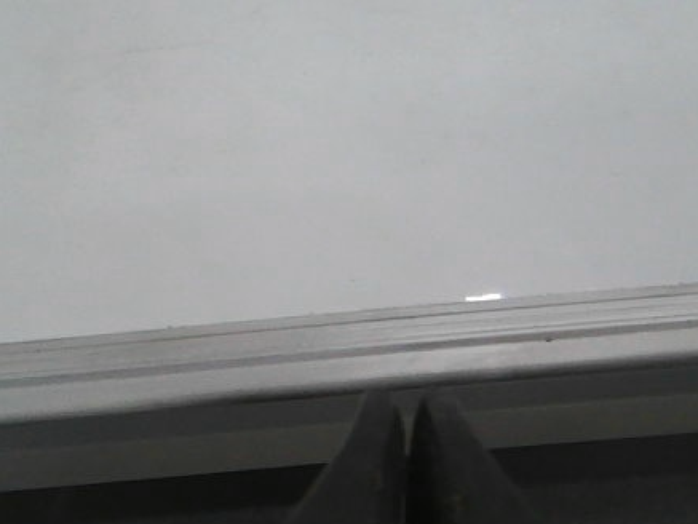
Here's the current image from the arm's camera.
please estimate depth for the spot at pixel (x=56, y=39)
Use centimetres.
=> 21.0
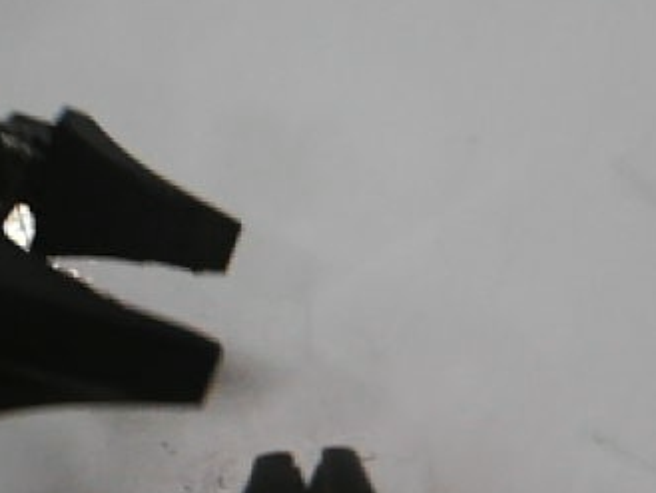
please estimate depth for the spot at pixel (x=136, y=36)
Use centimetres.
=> 55.0
